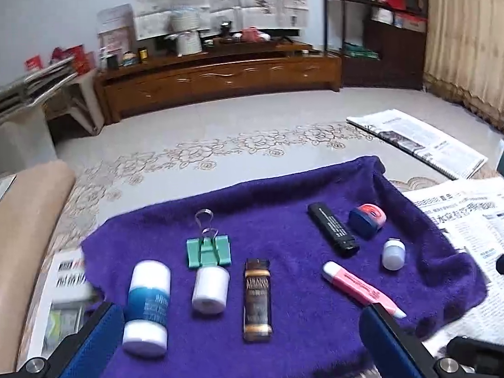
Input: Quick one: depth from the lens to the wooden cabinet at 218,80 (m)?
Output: about 1.788 m
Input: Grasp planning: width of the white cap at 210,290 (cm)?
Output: about 2.8 cm
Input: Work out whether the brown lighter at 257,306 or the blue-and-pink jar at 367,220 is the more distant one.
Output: the blue-and-pink jar
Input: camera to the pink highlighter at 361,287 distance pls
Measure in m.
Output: about 0.225 m
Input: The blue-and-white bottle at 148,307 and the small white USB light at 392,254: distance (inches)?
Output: about 8.7 in
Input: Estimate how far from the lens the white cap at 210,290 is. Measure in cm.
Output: about 22.1 cm
